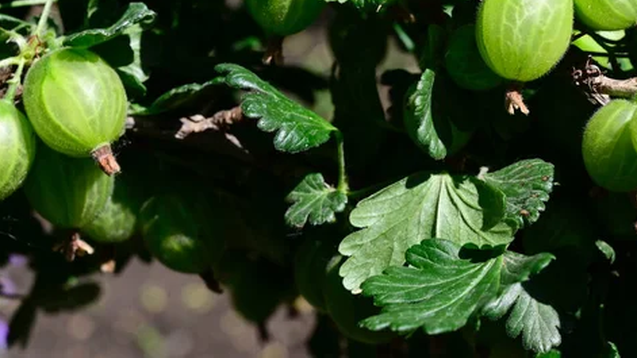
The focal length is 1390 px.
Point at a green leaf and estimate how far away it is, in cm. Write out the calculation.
Location: (419, 222)
Endpoints: (340, 246), (501, 196)
Span in the image = sqrt((501 - 340)^2 + (246 - 196)^2) = 169 px
True span ≈ 3.3 cm
Distance from the camera = focal length * true span / span in the image = 1390 * 3.3 / 169 = 27.1 cm
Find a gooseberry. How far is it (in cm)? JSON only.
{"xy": [525, 20], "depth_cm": 25.0}
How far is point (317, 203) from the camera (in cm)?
27.6
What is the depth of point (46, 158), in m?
0.287
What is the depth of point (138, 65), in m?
0.300
